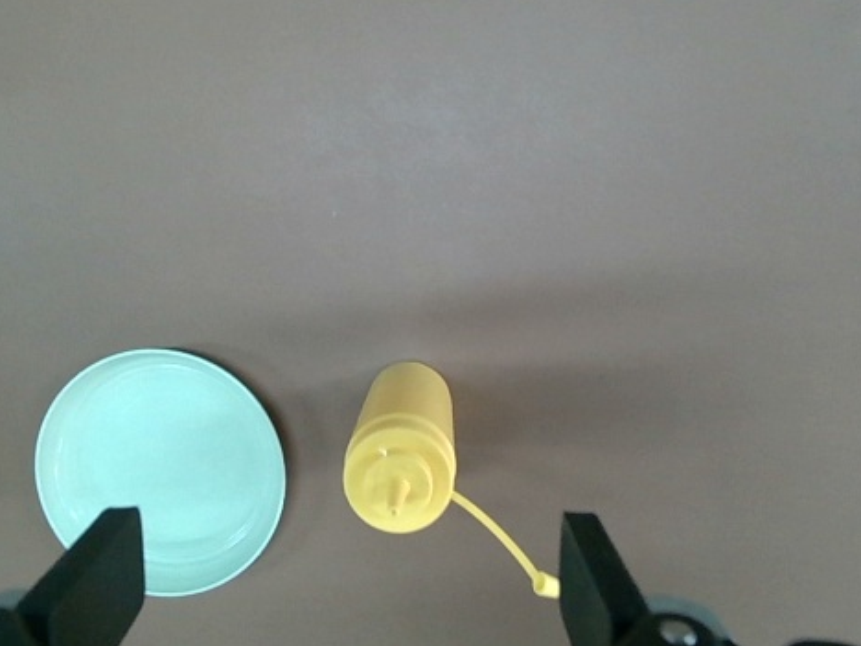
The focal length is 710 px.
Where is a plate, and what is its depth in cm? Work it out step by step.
Location: (157, 429)
Opposite edges: (52, 404), (273, 532)
Size in the image = √((273 - 52)² + (532 - 404)²) = 255 px
Physical size ≈ 19.8 cm
Depth = focal length · physical size / size in the image = 710 · 19.8 / 255 = 55.1 cm
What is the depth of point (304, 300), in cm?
55.4
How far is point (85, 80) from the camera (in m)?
0.55
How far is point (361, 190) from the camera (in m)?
0.54
